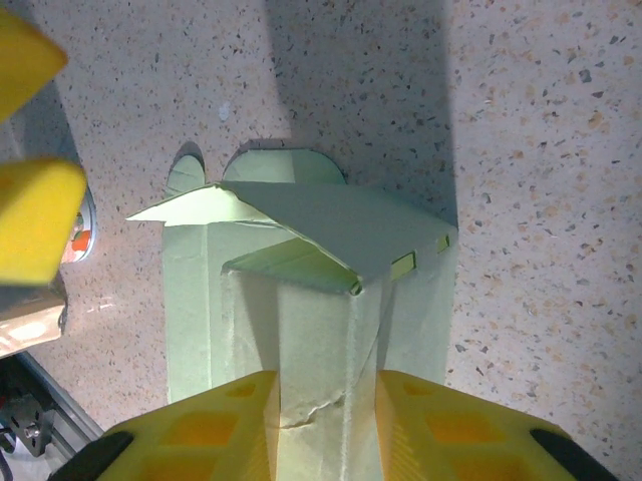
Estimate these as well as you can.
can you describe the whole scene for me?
a yellow gripper is closed around part of a pale green cardboard box with its flaps open, on a speckled surface. on the left there are two blurry yellow pieces, part of a round object with some orange on it, and a brownish boxy item. some metal and dark hardware shows in the bottom left corner.
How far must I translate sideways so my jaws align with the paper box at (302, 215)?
0.7 cm to the left
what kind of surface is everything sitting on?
it's a light, speckled surface that looks like terrazzo, with brown and grey flecks.
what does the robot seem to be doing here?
it seems to be gripping or folding a pale green cardboard box that's partly open.
